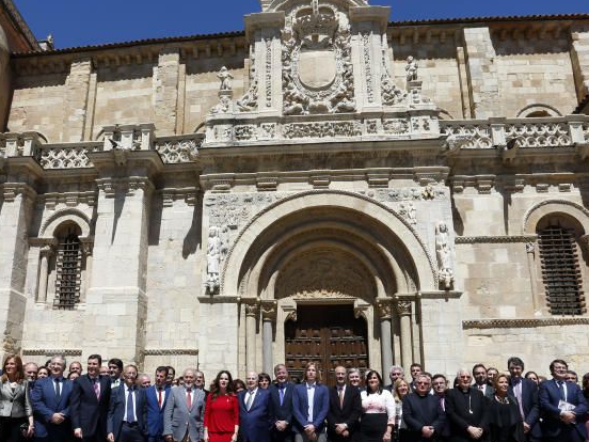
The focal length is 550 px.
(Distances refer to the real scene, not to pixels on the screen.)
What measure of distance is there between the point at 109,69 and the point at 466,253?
52.5 ft

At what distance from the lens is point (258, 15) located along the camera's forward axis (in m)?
17.1

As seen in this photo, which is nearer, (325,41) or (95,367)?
(95,367)

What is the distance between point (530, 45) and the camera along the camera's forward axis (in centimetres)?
2248

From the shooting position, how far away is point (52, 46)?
28.4m

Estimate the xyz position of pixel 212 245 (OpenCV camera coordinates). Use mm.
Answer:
(-2151, 635, 14130)

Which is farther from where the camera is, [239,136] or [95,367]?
[239,136]

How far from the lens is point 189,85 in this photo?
2190 centimetres

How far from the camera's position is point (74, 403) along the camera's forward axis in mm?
7569

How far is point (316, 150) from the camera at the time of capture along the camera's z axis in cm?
1509

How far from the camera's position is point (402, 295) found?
46.4 feet

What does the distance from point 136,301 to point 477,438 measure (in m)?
9.50

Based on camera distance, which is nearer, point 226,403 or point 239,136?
point 226,403

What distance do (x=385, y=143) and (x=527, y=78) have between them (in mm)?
10038

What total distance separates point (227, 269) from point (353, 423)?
6894mm

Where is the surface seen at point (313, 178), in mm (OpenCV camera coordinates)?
(460, -1118, 15082)

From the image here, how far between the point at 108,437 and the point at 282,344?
7444 millimetres

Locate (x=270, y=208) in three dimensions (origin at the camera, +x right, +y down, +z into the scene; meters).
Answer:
(-0.68, -0.31, 14.77)

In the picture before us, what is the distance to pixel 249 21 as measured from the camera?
17.1 m

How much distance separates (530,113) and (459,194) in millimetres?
7412

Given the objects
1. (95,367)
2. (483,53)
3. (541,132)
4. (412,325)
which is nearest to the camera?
(95,367)

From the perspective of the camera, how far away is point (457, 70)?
21.8m

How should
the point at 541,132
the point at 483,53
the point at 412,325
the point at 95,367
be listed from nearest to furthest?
the point at 95,367, the point at 412,325, the point at 541,132, the point at 483,53
